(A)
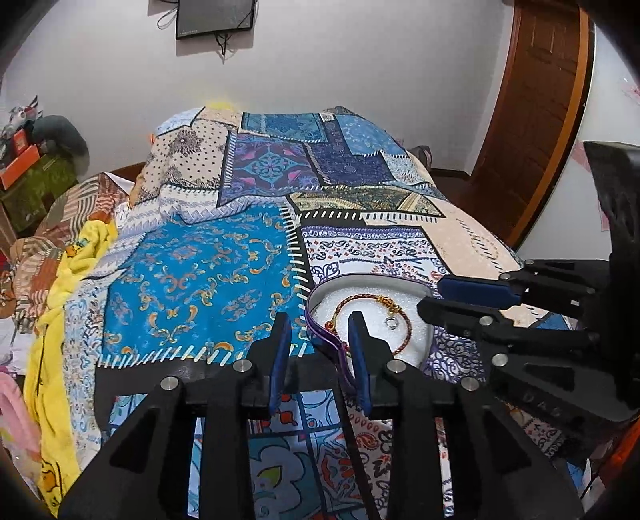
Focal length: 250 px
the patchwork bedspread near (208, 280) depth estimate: 215 mm.
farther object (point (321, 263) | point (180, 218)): Point (180, 218).
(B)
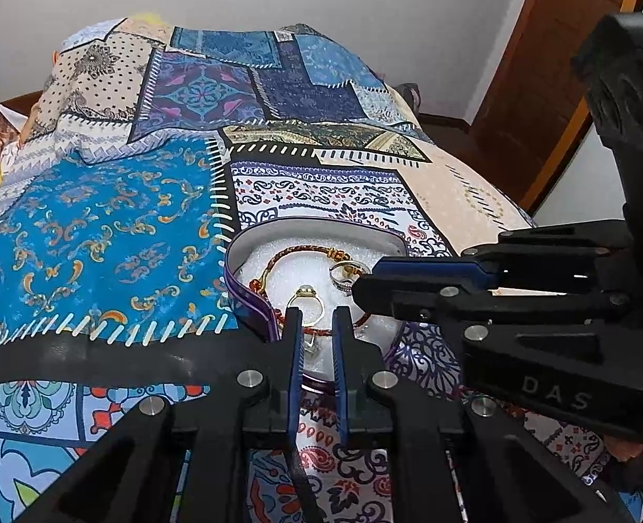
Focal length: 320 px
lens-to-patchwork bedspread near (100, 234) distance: 177 mm.
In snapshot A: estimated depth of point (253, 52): 921 mm.
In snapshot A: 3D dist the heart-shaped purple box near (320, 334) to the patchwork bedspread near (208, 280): 120 mm.
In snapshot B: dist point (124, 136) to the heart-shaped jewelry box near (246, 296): 348 mm.
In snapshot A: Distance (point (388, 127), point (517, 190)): 1078 mm.
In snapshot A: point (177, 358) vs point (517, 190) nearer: Point (177, 358).
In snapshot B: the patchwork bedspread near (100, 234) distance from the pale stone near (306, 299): 145 mm.
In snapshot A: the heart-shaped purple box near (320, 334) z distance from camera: 167 mm.
